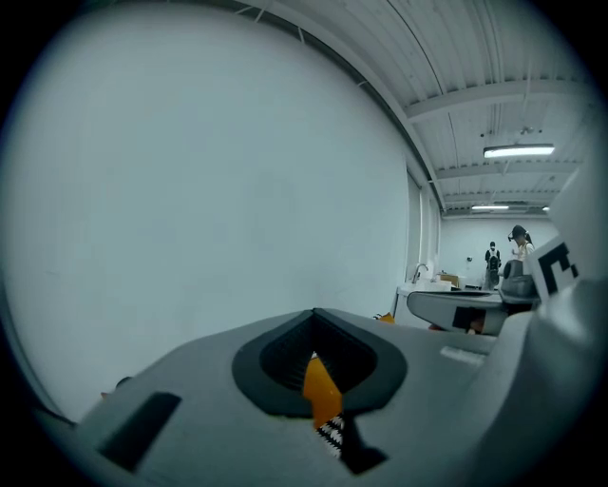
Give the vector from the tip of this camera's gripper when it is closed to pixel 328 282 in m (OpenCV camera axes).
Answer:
(0.100, 0.148, 0.591)

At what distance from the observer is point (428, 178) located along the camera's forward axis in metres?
2.36

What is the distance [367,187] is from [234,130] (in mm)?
824

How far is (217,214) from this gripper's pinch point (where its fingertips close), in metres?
0.44

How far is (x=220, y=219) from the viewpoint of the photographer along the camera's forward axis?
1.359 feet

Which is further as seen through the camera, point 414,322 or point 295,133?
point 414,322

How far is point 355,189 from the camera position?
81.3cm

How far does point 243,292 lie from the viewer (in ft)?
1.52

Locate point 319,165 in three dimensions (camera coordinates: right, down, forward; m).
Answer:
(0.062, -0.366, 0.643)

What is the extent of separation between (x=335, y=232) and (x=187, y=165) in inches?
26.26

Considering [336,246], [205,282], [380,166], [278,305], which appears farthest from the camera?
[380,166]

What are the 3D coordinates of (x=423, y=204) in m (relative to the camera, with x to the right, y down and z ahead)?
(2.401, -0.783, 2.440)

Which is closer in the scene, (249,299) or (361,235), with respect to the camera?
(249,299)

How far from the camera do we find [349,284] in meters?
0.80

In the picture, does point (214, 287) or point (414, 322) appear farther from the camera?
point (414, 322)

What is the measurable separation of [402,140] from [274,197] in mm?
2042

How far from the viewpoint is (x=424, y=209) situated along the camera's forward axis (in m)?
2.45

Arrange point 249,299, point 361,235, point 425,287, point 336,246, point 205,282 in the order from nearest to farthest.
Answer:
point 205,282 < point 249,299 < point 336,246 < point 361,235 < point 425,287

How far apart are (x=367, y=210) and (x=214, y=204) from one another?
2.779 ft

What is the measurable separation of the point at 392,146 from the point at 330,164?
1.14m

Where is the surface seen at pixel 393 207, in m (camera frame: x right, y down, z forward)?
(0.784, -0.308, 1.163)

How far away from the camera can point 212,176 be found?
387mm

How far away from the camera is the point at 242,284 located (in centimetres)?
46.1

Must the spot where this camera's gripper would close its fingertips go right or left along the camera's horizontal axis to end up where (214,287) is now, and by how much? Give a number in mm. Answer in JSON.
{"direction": "left", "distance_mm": 306}

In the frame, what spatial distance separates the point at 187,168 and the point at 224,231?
0.23 metres

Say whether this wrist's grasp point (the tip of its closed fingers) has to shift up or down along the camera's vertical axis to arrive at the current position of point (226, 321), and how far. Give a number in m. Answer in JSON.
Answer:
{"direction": "down", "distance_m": 0.226}

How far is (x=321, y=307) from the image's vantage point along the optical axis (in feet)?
2.23
